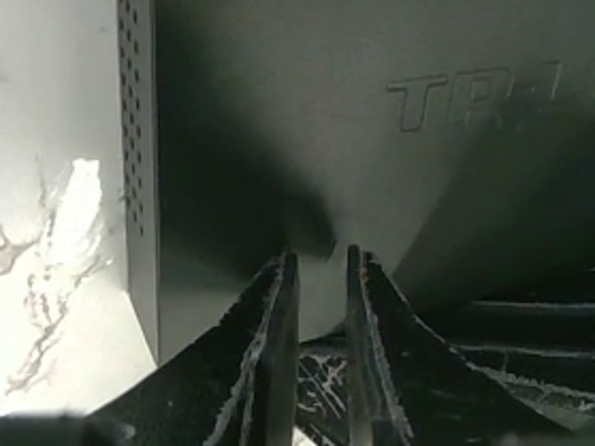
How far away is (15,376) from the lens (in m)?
0.175

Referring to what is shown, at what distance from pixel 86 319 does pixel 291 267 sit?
0.181ft

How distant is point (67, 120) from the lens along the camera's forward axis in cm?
14.8

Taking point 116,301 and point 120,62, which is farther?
point 116,301

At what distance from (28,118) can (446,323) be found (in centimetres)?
9.1

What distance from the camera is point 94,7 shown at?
138 mm

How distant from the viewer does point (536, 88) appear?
0.153 meters

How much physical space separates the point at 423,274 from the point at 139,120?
0.066 meters

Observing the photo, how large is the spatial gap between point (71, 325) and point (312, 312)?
5.0 centimetres

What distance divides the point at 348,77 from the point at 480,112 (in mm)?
30

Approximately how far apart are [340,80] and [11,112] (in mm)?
56

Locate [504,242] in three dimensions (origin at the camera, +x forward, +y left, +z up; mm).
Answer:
(173, -43, -4)

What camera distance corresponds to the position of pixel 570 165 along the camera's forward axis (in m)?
0.168

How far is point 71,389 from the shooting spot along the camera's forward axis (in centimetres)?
18.2

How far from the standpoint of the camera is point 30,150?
14.8 cm

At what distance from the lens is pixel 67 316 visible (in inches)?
6.74

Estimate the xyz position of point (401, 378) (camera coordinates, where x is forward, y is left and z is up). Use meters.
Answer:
(0.092, -0.011, -0.017)

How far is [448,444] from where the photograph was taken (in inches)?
2.82

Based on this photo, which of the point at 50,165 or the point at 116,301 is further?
the point at 116,301

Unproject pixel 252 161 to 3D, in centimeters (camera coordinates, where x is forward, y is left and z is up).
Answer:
(13.7, 0.7, 1.0)
